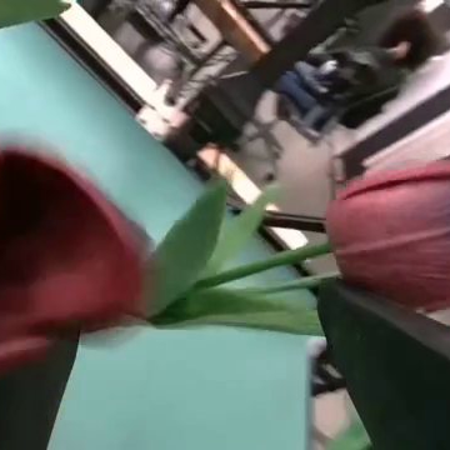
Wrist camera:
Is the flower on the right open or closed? The flower on the right is mostly closed, like a bud.
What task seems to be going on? Handling artificial-looking tulips with a gripper
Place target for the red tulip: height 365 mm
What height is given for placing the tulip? The given height is 365 mm.
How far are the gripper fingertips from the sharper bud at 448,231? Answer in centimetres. 5.9 cm
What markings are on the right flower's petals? Fine lines or veins
